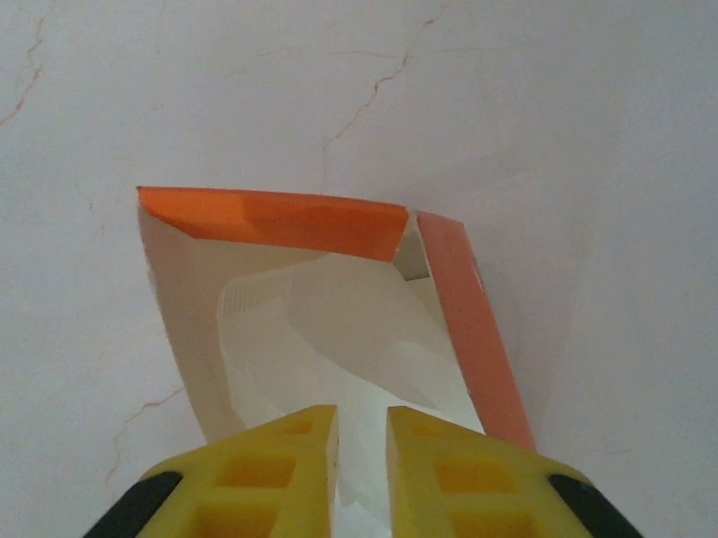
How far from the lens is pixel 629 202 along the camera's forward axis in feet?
0.621

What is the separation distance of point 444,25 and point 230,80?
0.104 metres

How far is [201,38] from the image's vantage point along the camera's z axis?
215 millimetres

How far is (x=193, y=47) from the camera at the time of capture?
21.6 centimetres

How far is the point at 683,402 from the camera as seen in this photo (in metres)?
0.185

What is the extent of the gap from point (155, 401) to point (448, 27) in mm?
226

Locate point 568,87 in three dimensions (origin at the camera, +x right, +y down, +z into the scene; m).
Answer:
(0.093, -0.080, 0.193)

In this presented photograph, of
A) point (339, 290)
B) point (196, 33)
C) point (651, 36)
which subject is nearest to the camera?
point (339, 290)

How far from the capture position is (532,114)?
0.640ft

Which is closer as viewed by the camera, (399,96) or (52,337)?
(399,96)

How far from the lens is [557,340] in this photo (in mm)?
192

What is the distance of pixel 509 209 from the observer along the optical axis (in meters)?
0.196

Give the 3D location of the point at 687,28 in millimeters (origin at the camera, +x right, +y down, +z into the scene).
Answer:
(142, -103, 188)

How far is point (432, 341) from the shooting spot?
13.4 centimetres

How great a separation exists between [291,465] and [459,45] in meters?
0.195

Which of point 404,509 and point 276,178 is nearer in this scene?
point 404,509
